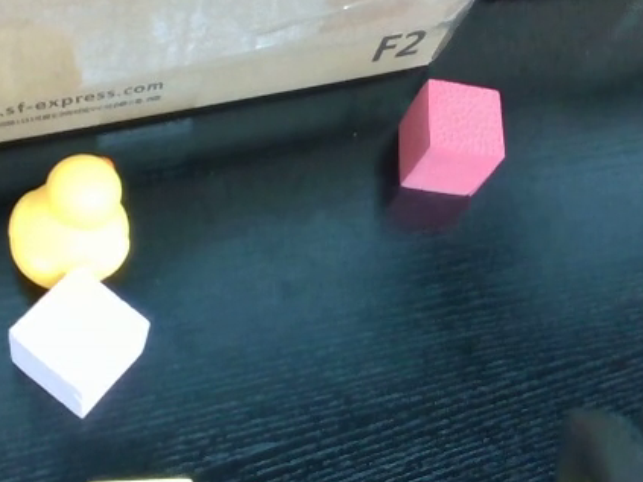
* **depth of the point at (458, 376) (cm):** 40.7
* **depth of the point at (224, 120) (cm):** 43.6
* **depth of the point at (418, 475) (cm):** 38.1
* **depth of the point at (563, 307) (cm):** 43.9
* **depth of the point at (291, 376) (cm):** 38.6
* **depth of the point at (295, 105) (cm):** 45.2
